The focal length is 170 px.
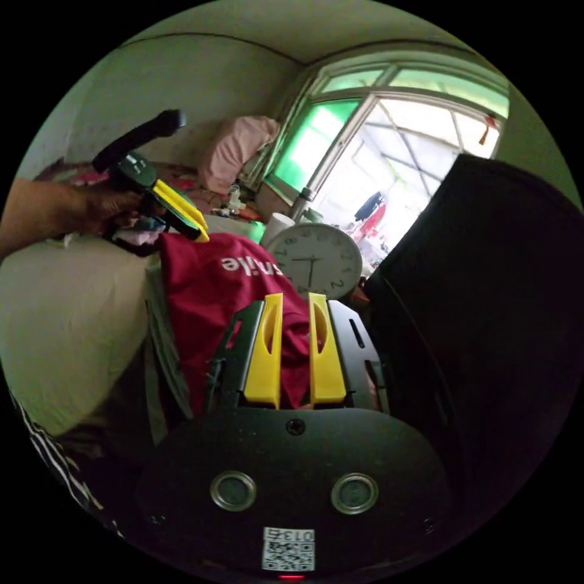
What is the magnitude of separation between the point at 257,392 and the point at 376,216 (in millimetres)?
3543

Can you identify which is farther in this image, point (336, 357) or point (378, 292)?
point (378, 292)

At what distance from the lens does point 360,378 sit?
0.211 feet

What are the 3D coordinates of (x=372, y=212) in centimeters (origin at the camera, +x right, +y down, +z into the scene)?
(145.6, -159.7, 277.1)

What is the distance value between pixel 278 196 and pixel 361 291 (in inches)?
39.95

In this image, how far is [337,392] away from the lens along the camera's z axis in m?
0.061

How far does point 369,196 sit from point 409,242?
294.0 centimetres

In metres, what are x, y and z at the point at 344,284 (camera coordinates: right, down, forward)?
(0.155, -0.042, 0.522)

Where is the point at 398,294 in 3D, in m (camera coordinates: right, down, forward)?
(0.277, -0.010, 0.410)

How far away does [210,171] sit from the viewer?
3.637 ft

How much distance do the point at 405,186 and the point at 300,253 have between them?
10.278 feet

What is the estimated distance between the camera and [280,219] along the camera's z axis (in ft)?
2.296

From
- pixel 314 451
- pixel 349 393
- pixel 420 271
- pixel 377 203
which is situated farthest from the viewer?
pixel 377 203

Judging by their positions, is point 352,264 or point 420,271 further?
point 352,264

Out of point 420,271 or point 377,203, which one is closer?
point 420,271

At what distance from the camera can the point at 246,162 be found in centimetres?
117.2

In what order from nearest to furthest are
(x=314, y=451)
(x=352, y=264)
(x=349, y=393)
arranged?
(x=314, y=451) < (x=349, y=393) < (x=352, y=264)

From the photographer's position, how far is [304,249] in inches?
22.82

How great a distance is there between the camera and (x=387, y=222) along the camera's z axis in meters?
2.870

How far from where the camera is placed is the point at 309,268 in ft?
1.817

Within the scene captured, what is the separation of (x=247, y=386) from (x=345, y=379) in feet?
0.133

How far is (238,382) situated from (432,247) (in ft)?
1.577

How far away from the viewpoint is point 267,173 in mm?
1334
